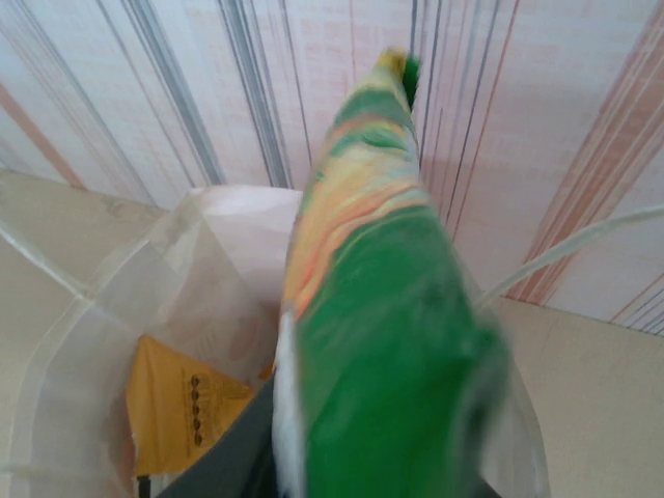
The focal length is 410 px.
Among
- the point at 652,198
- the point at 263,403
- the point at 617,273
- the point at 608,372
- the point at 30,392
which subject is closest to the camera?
the point at 263,403

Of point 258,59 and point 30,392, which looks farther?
point 258,59

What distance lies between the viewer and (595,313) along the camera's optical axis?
41.4 cm

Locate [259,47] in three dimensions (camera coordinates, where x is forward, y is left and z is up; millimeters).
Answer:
(299, 51, 146)

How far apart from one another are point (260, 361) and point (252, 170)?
19.4cm

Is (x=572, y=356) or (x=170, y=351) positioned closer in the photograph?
(x=170, y=351)

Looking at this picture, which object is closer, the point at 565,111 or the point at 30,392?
the point at 30,392

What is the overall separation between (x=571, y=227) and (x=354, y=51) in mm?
224

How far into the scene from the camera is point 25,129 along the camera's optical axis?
0.520 m

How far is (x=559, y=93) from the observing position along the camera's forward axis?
250mm

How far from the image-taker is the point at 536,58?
0.237 metres

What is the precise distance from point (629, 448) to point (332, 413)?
41.3 cm

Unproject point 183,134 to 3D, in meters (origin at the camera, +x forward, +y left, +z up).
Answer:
(0.415, 0.149, 0.114)

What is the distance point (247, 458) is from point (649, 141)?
303 mm

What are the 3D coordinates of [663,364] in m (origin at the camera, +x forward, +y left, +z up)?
(0.390, -0.321, -0.114)

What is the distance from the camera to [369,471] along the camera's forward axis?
6.4cm

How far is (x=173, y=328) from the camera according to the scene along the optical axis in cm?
24.7

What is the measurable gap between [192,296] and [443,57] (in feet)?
0.714

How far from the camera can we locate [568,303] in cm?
41.6

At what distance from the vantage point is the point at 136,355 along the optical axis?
0.219 meters

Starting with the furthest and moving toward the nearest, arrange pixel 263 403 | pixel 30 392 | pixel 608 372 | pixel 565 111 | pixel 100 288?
pixel 608 372 → pixel 565 111 → pixel 100 288 → pixel 30 392 → pixel 263 403

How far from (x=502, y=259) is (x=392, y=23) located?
24.8cm

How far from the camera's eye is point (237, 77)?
12.97 inches
